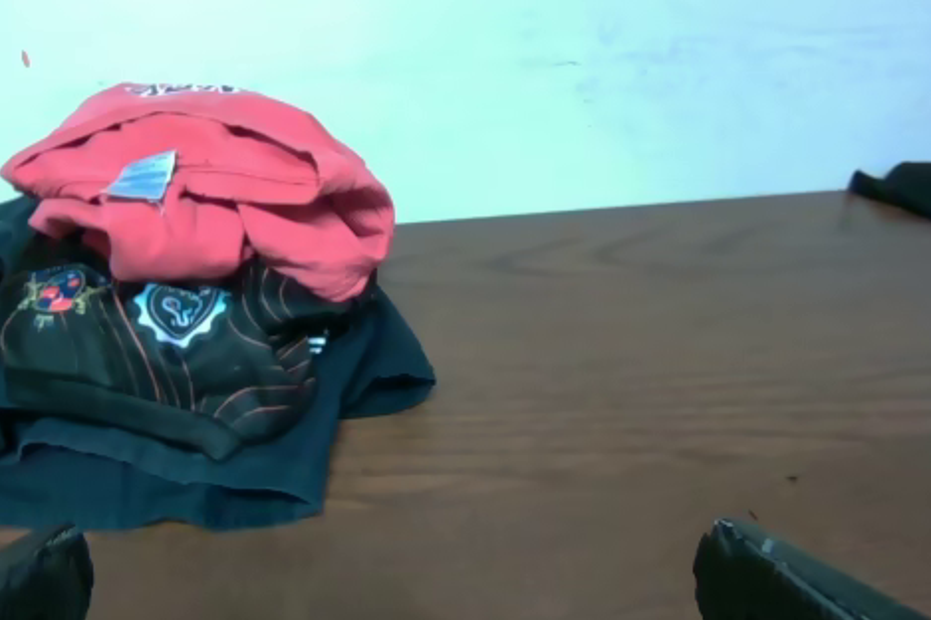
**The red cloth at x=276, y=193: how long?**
Roughly 23.2 centimeters at its longest.

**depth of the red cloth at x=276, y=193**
Roughly 33.7 centimeters.

